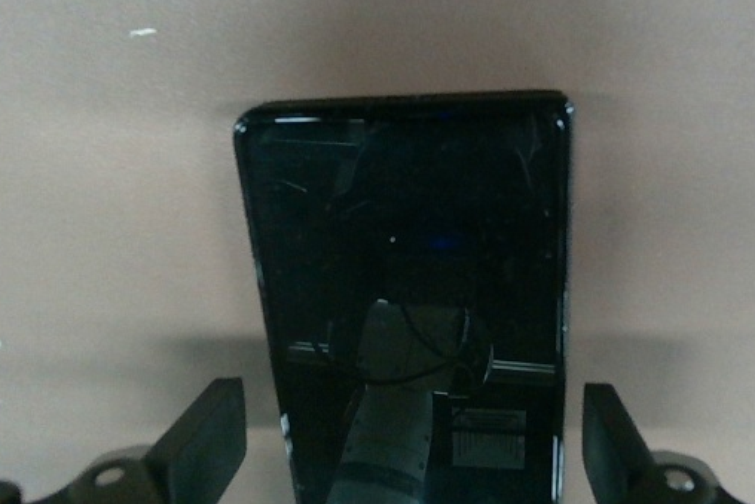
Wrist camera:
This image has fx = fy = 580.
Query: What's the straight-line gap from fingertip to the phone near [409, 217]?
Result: About 67 mm straight-line.
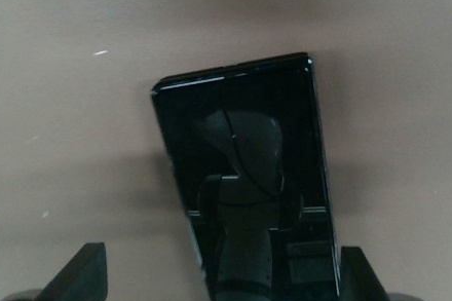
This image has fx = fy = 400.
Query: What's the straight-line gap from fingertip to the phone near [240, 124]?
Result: About 55 mm straight-line.
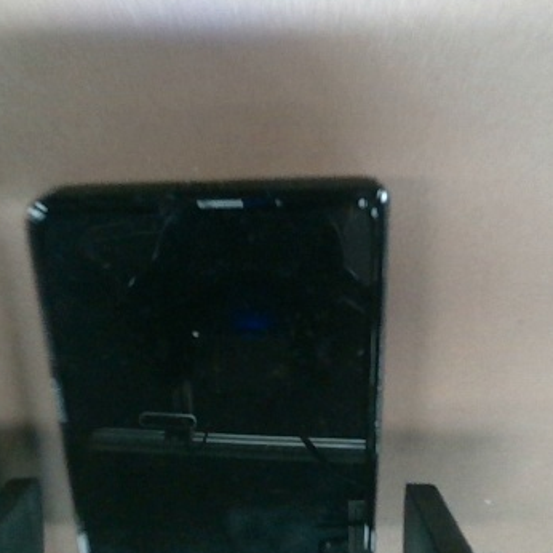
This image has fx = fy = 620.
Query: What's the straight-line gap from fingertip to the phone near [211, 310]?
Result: About 67 mm straight-line.
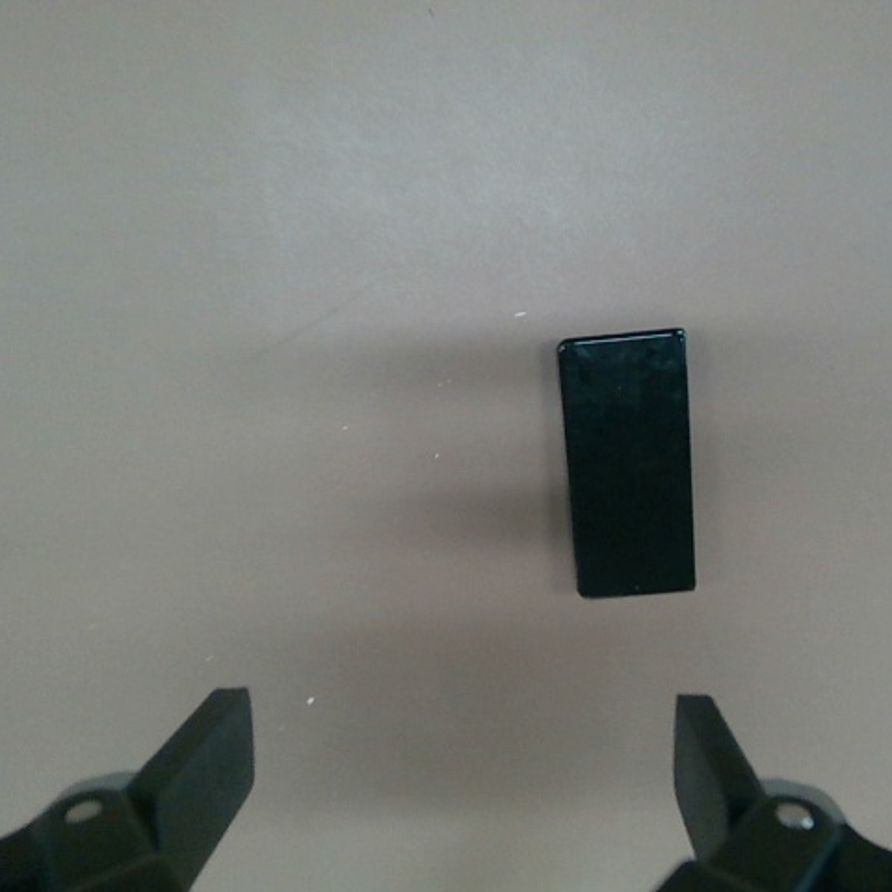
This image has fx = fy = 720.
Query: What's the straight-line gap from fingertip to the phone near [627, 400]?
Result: About 264 mm straight-line.
